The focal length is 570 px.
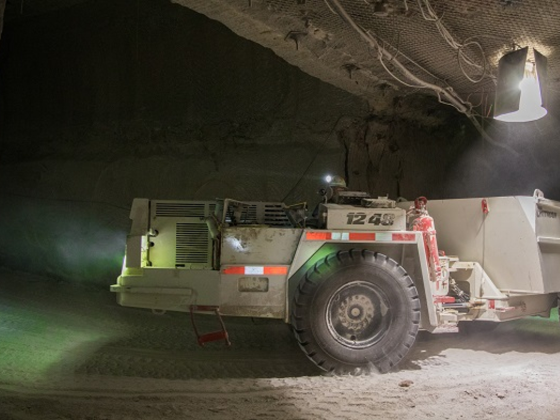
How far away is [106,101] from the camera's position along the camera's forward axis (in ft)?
36.4

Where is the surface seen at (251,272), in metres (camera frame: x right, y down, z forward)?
(-0.28, 0.61, 5.51)

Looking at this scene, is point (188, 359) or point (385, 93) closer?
point (188, 359)

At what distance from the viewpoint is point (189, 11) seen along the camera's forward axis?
10.7 m

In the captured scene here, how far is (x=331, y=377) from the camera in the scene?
213 inches

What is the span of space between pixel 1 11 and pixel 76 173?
7414 millimetres

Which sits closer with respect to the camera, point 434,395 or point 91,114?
point 434,395

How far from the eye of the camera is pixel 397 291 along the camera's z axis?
5558 mm

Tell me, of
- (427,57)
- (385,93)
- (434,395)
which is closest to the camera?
(434,395)

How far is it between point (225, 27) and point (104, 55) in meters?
2.63

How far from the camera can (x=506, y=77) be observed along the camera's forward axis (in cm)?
626

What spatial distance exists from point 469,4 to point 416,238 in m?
2.39

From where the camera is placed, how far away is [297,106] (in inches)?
392

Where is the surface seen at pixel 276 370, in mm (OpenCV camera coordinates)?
(-32, 1654, 5858)

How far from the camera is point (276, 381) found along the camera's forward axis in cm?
533

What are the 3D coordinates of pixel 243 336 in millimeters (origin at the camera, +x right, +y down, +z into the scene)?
(-481, 1678, 7580)

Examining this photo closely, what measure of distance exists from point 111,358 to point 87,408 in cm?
191

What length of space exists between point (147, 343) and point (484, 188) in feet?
23.9

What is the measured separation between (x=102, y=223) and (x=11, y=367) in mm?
4761

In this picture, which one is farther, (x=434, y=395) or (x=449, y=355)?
(x=449, y=355)

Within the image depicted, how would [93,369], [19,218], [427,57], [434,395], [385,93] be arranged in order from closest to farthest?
[434,395], [93,369], [427,57], [385,93], [19,218]

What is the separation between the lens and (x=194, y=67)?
34.8 feet

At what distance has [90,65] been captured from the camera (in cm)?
1146
